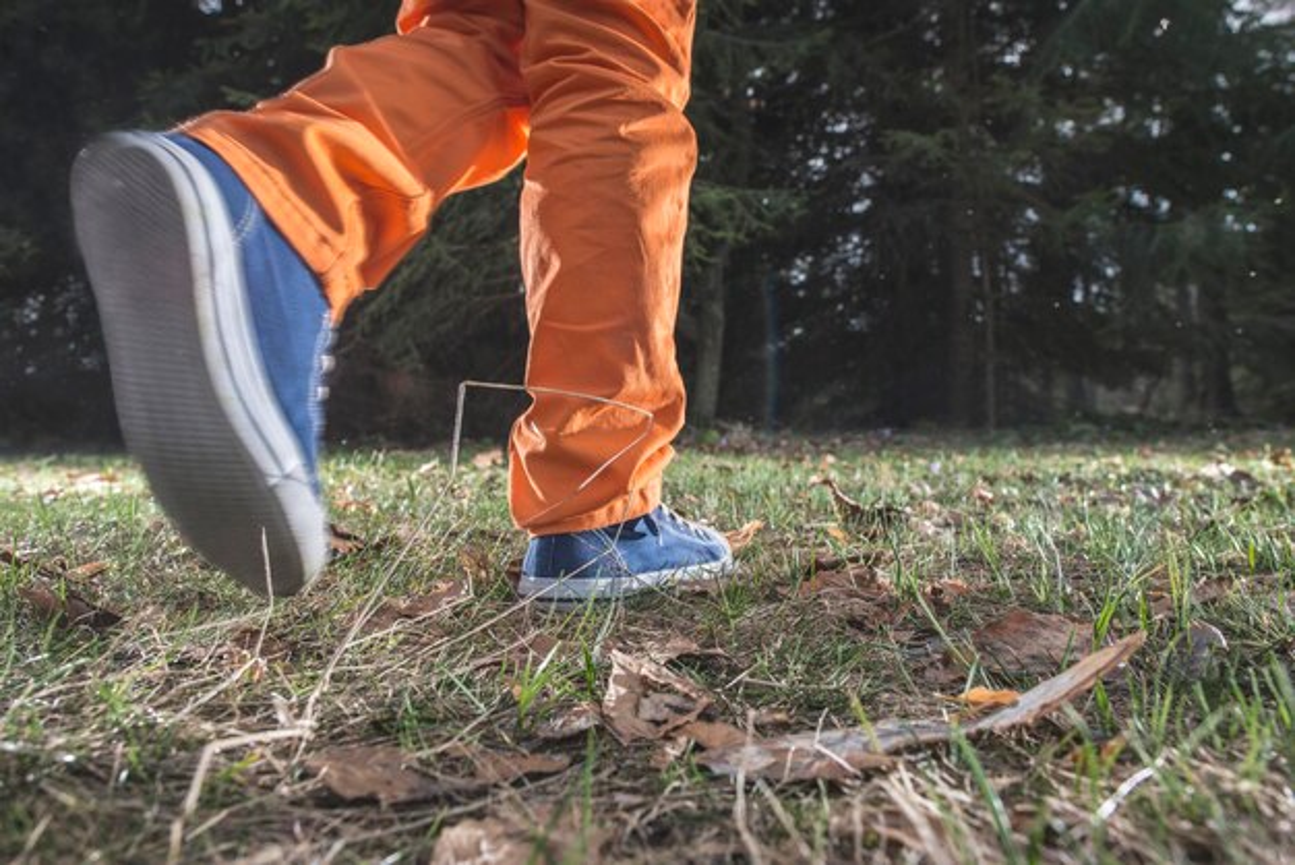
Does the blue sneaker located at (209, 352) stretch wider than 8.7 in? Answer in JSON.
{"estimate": false}
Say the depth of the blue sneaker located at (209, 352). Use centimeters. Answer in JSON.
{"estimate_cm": 77.8}
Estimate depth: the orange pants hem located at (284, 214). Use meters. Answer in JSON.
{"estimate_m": 0.848}
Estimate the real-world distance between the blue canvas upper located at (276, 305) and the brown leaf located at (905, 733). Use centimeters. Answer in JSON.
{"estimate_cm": 42.6}
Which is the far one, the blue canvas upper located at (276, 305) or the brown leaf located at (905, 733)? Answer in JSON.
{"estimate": "blue canvas upper"}
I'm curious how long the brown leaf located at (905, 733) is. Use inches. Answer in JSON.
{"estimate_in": 8.7}
